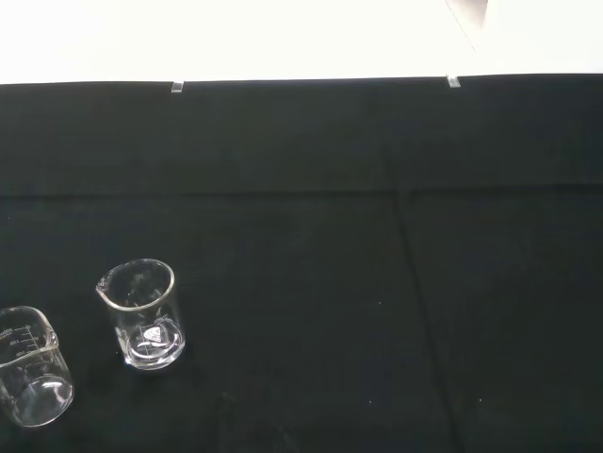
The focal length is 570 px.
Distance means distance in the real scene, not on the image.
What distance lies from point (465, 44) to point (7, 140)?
82.9 cm

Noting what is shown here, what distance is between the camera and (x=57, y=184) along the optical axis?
821mm

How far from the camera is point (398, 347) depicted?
2.016 feet

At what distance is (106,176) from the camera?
838mm

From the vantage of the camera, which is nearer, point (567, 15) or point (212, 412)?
point (212, 412)

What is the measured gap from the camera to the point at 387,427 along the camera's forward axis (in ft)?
1.79

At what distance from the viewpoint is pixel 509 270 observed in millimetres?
705

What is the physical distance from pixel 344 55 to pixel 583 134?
0.44 meters

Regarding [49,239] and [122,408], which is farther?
[49,239]

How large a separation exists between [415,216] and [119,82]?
61.2 cm

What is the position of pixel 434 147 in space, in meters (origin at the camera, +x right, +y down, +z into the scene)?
(0.206, -0.125, 0.908)

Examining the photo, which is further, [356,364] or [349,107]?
[349,107]

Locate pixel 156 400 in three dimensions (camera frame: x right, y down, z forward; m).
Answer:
(-0.143, 0.169, 0.564)

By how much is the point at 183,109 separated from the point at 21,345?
1.814 feet

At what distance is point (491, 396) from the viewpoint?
573 mm

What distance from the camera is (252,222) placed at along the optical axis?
2.513 feet

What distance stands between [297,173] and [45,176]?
0.36 m

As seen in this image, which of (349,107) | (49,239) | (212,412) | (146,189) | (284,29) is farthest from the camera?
(284,29)

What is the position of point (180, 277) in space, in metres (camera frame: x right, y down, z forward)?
(-0.148, 0.061, 0.687)

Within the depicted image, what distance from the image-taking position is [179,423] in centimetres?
54.6

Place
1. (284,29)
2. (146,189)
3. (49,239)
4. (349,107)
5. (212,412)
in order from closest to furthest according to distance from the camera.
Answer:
1. (212,412)
2. (49,239)
3. (146,189)
4. (349,107)
5. (284,29)

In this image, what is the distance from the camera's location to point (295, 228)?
0.76 metres

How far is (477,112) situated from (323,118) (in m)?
0.27
